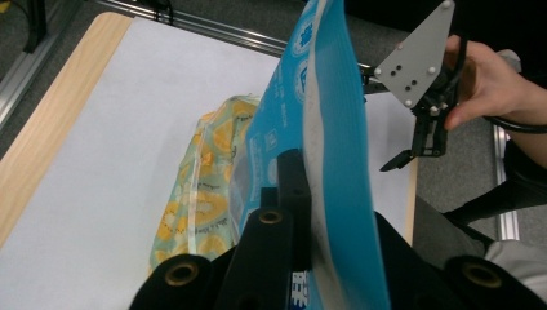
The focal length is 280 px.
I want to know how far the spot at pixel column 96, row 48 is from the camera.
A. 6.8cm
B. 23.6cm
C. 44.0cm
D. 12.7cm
C

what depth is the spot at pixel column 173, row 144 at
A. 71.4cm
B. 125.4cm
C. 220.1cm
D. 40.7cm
D

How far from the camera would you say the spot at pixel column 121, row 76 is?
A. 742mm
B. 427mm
B

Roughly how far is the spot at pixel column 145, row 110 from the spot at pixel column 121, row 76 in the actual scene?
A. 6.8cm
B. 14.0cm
A

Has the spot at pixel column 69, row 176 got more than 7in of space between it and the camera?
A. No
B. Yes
B

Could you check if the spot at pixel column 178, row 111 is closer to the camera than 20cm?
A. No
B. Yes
A

